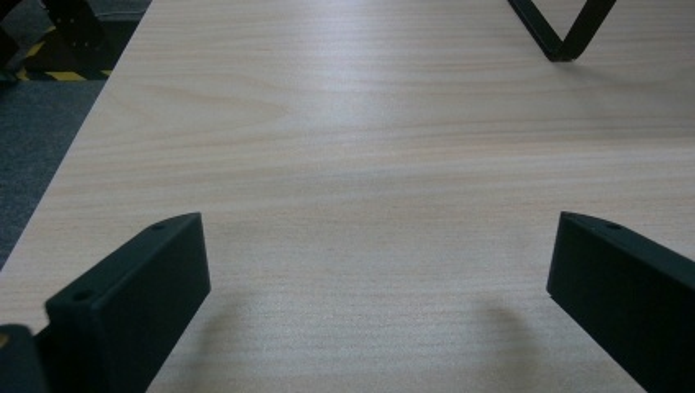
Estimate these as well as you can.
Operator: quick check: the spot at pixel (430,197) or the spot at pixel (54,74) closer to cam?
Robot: The spot at pixel (430,197).
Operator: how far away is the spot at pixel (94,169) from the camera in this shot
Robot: 183 millimeters.
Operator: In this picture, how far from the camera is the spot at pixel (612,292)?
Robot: 78 millimeters.
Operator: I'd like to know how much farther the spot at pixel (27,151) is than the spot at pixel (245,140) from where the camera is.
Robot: 746 millimeters.
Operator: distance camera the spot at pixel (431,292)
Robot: 150 millimeters.
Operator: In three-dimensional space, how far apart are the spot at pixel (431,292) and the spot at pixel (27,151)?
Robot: 1206 millimeters.
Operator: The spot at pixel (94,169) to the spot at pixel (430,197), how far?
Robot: 174 millimeters.
